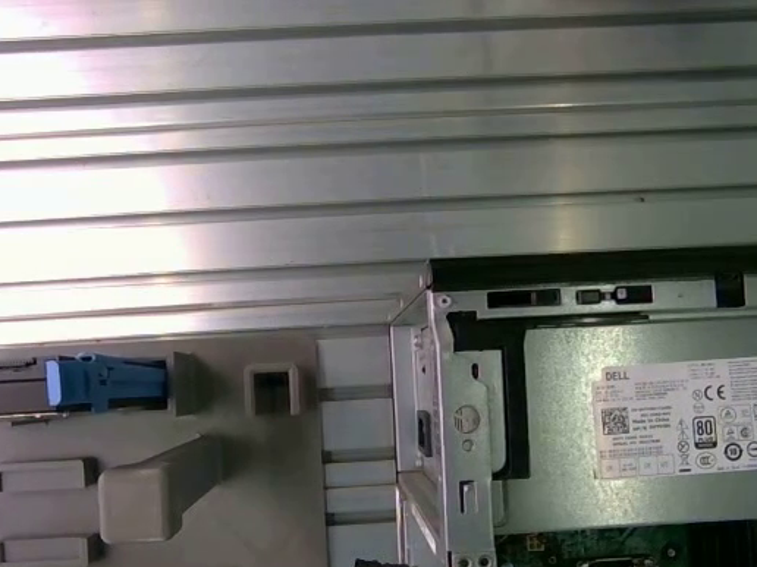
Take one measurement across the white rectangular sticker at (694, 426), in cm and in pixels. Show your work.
Physical span: about 4.1 cm
Opposite edges: (690, 363), (698, 472)
Apparent span = sqrt((698 - 690)^2 + (472 - 363)^2) = 109 px
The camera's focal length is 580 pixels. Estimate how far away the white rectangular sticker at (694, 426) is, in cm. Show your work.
Depth = focal length * physical span / apparent span = 580 * 4.1 / 109 = 21.8 cm
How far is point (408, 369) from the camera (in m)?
0.36
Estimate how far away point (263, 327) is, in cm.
37.3
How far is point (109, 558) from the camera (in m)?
0.36
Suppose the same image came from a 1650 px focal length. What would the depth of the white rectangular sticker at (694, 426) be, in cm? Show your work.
Depth = focal length * physical span / apparent span = 1650 * 4.1 / 109 = 62.1 cm
